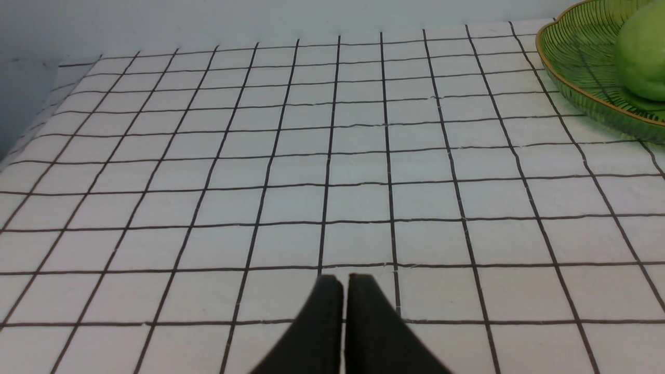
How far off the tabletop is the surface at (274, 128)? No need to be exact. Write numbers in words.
zero inches
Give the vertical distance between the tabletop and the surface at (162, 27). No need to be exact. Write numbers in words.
one inch
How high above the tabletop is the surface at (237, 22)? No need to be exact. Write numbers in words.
one inch
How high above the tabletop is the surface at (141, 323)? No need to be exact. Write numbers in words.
zero inches
